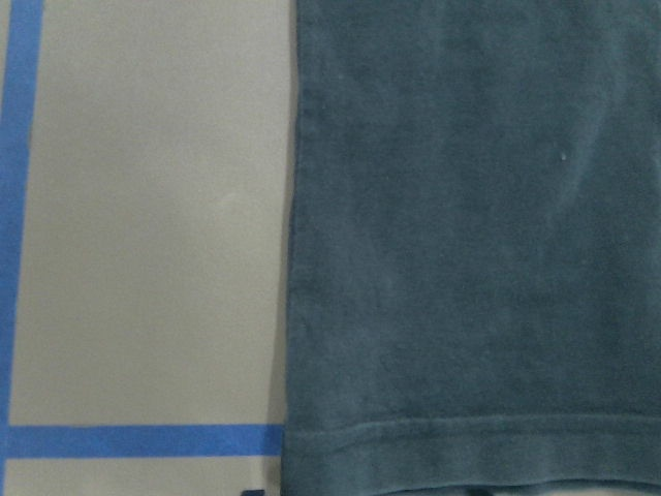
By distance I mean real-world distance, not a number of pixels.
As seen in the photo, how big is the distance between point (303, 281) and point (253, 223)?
0.083ft

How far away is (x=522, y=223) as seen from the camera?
17.2 cm

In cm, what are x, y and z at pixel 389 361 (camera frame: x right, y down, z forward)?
(2.0, 3.7, 16.2)

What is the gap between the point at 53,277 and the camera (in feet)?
0.49

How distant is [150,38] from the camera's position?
16.0cm

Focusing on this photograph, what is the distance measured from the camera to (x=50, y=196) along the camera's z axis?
15.2 centimetres

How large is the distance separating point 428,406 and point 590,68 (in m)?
0.14

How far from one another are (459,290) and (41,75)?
0.510 ft

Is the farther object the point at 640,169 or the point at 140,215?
the point at 640,169

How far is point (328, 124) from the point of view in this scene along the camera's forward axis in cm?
16.6

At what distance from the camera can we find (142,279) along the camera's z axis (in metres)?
0.15

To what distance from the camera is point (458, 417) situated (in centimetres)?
16.3

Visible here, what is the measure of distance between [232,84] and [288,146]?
0.03m

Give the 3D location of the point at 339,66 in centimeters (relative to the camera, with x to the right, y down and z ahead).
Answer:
(0.3, -6.4, 16.8)

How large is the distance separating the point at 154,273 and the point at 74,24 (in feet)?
0.28

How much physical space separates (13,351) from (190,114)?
0.304 feet

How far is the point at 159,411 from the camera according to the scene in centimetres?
15.2

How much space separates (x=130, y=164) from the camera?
15.6 centimetres

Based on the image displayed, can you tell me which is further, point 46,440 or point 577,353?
point 577,353

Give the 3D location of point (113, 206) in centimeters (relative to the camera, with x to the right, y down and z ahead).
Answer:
(-7.0, -1.4, 15.4)
